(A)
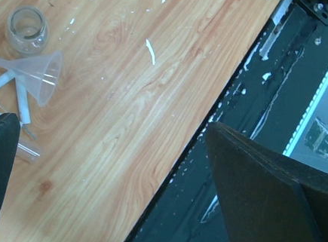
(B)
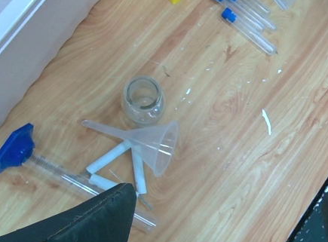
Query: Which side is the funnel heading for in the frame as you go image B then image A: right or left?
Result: Left
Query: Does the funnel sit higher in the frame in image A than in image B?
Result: Yes
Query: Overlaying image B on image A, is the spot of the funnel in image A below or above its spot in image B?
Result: Above
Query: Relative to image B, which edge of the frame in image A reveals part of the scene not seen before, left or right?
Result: Right
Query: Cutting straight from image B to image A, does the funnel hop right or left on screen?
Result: Left
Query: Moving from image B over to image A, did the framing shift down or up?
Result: Down
